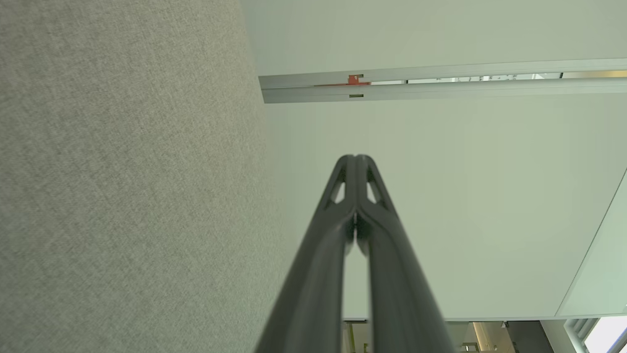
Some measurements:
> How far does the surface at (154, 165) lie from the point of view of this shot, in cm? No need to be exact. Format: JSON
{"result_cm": 21}
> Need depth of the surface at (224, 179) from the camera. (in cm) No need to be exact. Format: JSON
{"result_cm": 30}
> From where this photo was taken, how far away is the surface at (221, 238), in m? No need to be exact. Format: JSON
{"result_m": 0.30}
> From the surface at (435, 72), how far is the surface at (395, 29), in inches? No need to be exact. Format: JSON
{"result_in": 6}
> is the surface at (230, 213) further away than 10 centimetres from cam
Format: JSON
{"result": true}
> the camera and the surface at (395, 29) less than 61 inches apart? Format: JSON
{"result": true}
